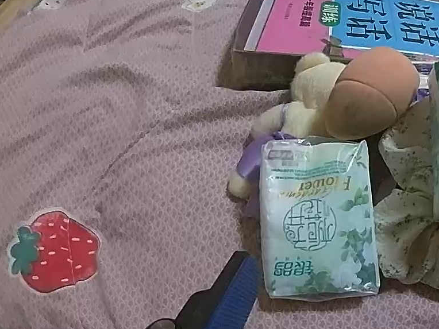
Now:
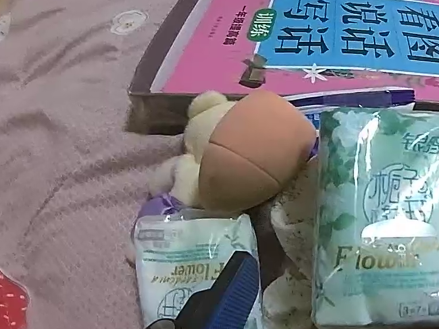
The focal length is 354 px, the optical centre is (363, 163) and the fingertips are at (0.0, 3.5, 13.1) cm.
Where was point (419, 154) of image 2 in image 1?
out of view
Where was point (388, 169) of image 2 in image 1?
out of view
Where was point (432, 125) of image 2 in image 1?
out of view
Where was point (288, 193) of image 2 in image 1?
[397, 128]
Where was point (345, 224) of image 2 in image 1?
out of view
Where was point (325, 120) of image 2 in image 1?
out of view
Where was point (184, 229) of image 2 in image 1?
[310, 152]
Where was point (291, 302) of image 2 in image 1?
[404, 211]
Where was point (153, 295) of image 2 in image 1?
[278, 207]
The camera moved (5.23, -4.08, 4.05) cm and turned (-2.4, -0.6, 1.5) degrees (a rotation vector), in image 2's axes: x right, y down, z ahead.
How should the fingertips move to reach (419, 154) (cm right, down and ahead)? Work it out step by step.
Same point in image 1: out of view, so can't triangulate
Depth by eye ≈ 12.1 cm
Right of the camera = (x - centre x) * depth / focal length = (419 - 363) * 12.1 / 354 = 1.9 cm
Down from the camera = (y - centre y) * depth / focal length = (154 - 163) * 12.1 / 354 = -0.3 cm
Offset = (right, down, depth) - fingertips = (1.9, -0.3, 12.1) - (0.0, 3.5, 13.1) = (1.9, -3.8, -1.0) cm
Between the fingers? no
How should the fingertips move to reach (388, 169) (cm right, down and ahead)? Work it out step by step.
Same point in image 1: out of view, so can't triangulate
Depth by eye ≈ 11.6 cm
Right of the camera = (x - centre x) * depth / focal length = (388 - 363) * 11.6 / 354 = 0.8 cm
Down from the camera = (y - centre y) * depth / focal length = (169 - 163) * 11.6 / 354 = 0.2 cm
Offset = (right, down, depth) - fingertips = (0.8, 0.2, 11.6) - (0.0, 3.5, 13.1) = (0.8, -3.3, -1.5) cm
Between the fingers? no
